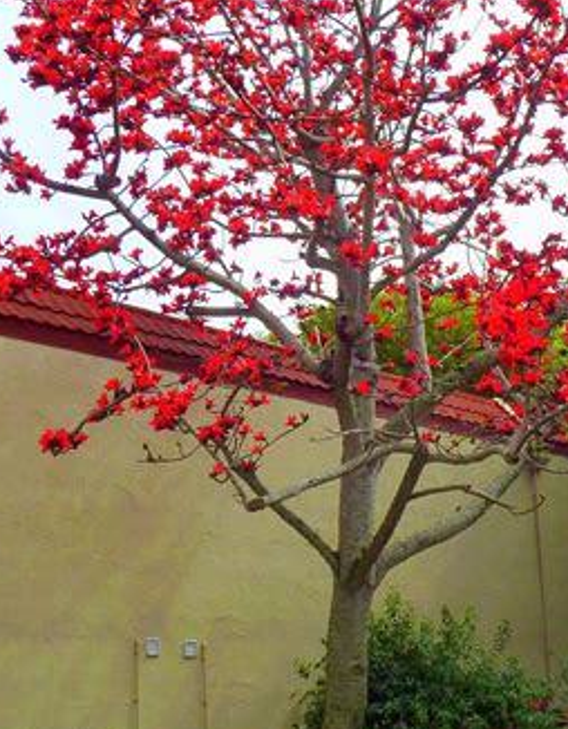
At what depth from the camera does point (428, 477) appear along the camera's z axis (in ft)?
36.9

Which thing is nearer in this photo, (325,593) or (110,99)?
(110,99)

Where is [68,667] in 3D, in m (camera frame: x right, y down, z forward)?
(-1.19, 1.67, 8.11)

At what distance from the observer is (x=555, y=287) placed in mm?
8709

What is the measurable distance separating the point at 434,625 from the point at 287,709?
5.91 feet

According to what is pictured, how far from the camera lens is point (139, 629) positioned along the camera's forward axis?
8.53 meters

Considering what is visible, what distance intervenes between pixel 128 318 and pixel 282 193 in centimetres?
131

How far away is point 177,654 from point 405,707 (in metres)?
1.38

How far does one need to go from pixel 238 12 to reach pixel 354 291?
186 cm

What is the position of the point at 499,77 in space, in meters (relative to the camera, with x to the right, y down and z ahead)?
(1.28, -1.70, 8.44)

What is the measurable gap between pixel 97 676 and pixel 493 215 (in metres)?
3.79

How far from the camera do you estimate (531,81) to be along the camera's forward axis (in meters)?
8.49

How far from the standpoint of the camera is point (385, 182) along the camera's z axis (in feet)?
26.2

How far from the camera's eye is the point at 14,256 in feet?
25.4

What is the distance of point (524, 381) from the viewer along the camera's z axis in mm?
8053

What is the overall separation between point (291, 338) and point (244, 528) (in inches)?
56.6

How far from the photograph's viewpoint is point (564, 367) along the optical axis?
885cm

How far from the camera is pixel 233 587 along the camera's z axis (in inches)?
360

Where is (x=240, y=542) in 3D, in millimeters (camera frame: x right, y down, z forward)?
(-276, 1132, 9287)
